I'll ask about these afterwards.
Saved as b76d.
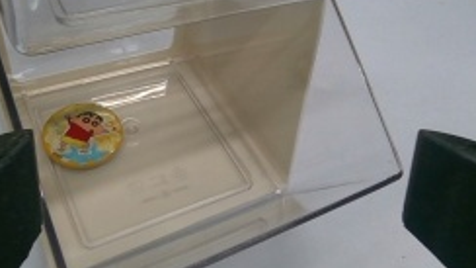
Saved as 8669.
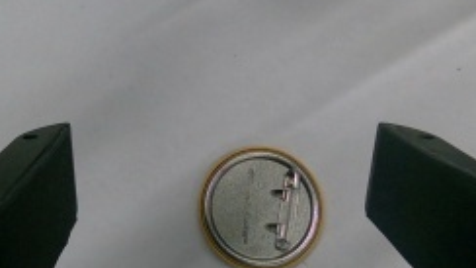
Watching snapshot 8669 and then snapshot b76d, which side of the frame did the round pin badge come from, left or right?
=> Right.
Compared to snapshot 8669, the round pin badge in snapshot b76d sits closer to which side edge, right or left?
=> Left.
